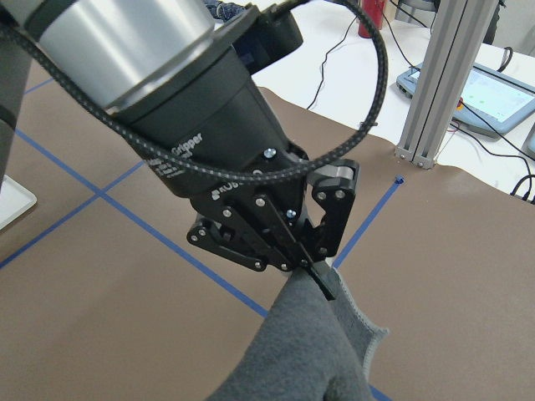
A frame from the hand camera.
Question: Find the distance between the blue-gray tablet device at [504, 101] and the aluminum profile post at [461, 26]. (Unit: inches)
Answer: 20.2

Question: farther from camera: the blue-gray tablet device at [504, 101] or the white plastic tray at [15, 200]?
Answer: blue-gray tablet device

